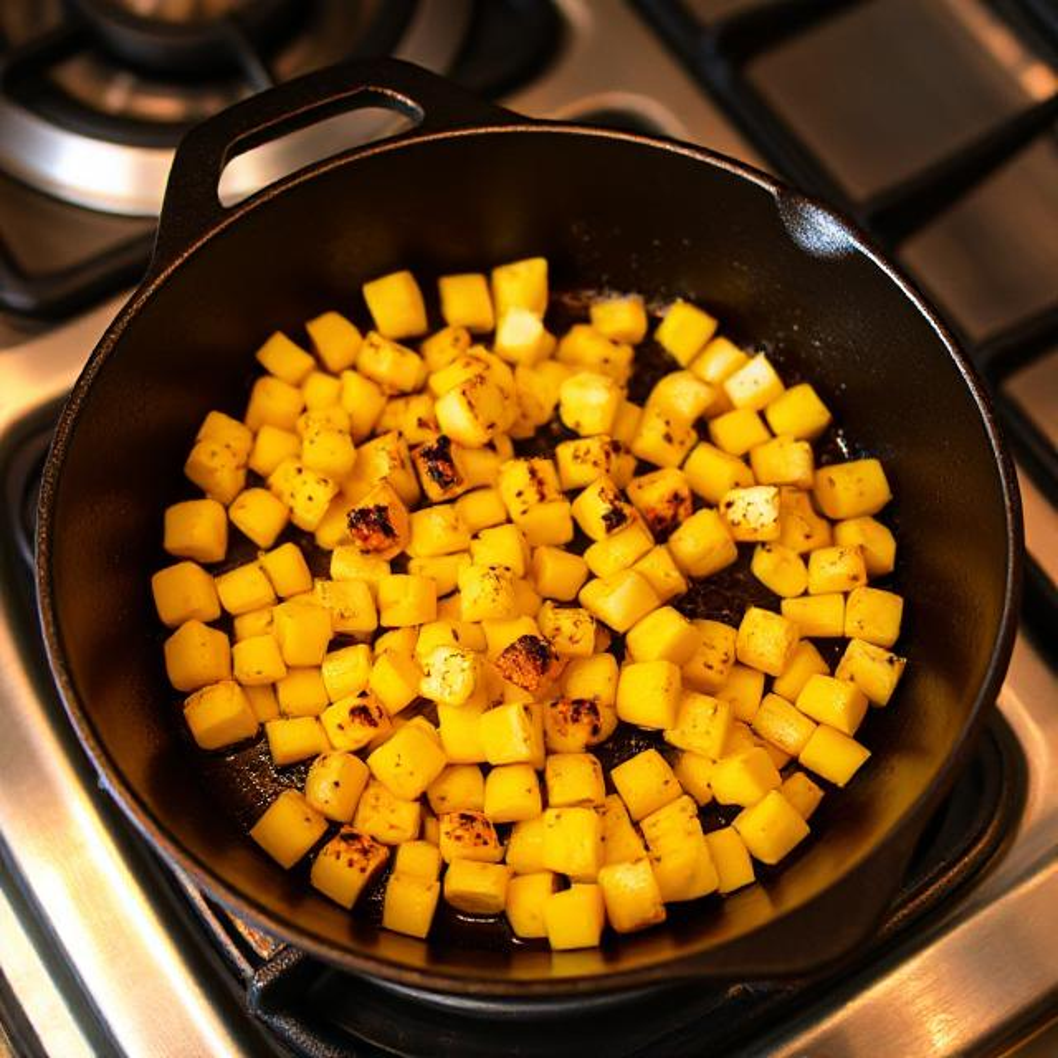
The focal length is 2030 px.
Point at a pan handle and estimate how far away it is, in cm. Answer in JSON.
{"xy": [290, 118], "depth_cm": 58.1}
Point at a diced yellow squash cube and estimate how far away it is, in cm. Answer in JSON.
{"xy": [347, 865], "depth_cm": 55.3}
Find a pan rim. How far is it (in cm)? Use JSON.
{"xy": [453, 974], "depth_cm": 49.0}
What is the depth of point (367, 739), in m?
0.58
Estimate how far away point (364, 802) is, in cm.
56.6
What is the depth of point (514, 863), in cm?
56.4
